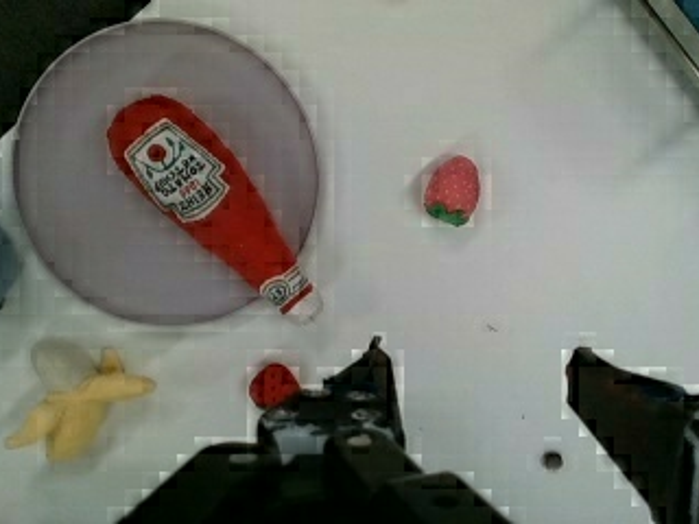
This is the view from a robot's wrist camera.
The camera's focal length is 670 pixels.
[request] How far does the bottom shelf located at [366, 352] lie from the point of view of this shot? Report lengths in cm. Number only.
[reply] not in the image
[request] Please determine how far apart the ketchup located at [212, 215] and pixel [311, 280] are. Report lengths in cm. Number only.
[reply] 10
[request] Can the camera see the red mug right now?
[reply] no
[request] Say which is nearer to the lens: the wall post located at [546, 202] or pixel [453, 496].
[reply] not in the image
